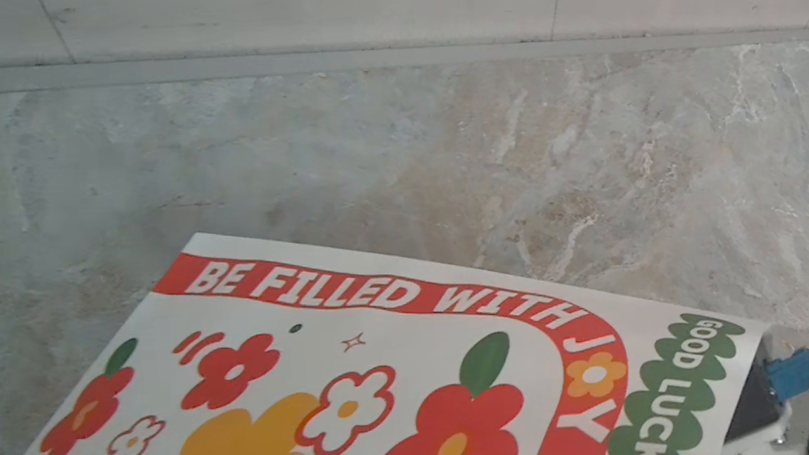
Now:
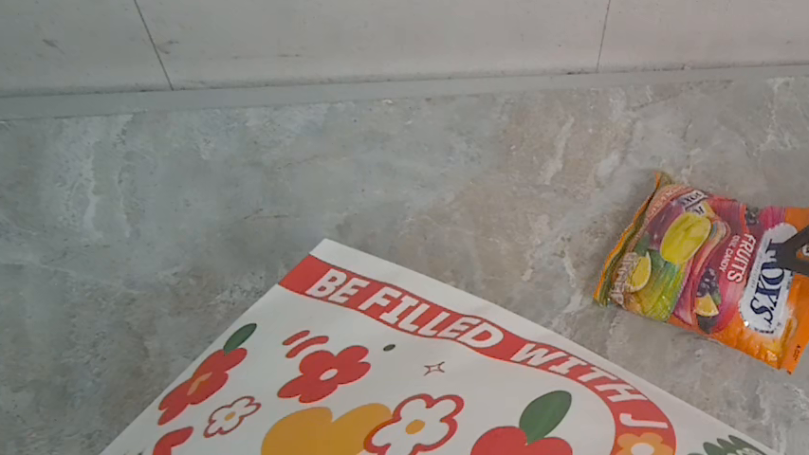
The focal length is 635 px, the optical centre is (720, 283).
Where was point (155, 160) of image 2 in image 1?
[54, 144]
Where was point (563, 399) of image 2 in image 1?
moved
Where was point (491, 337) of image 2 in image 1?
moved
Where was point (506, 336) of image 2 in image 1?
moved
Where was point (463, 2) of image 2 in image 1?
out of view
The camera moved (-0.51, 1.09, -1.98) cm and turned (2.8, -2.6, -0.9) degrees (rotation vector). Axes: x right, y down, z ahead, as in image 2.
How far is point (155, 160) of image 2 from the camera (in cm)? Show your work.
In image 1: (54, 144)
Lens distortion: small
With the camera's turn undone = (54, 144) rotated by (-2.8, 2.6, 0.9) degrees = (119, 172)
Disparity in x = 119 - 155 = -36 px
Pixels from centre = 119 - 720 = -601 px
Depth = (focal length * move right - pixels from centre * move ahead) / disparity = (635 * (-0.51) - (-601) * (-1.98)) / (-36) = (-323.85 - 1189.98) / (-36) = -1513.83 / (-36) = 42.1 cm
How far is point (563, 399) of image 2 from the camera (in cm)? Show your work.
In image 1: it moved, so can't triangulate
Estimated depth: about 21.3 cm
